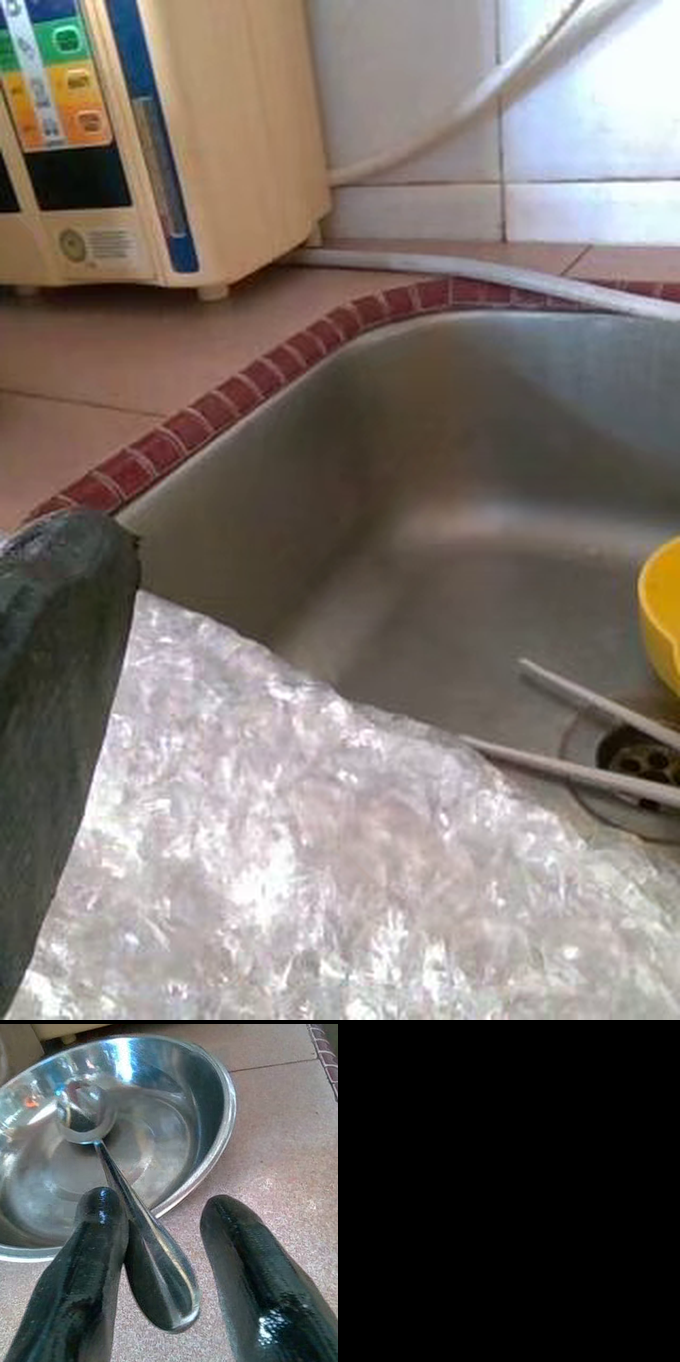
In the actual world, the metal spoon at (x=131, y=1215) is how far from the spot at pixel (x=285, y=1075)?
Answer: 167 mm
Hey, which is nearer the camera, the spot at pixel (x=335, y=1221) or the metal spoon at (x=131, y=1215)?
Answer: The metal spoon at (x=131, y=1215)
Is the spot at pixel (x=285, y=1075) nearer to the camera than the spot at pixel (x=279, y=1218), or the other way round?
Answer: The spot at pixel (x=279, y=1218)
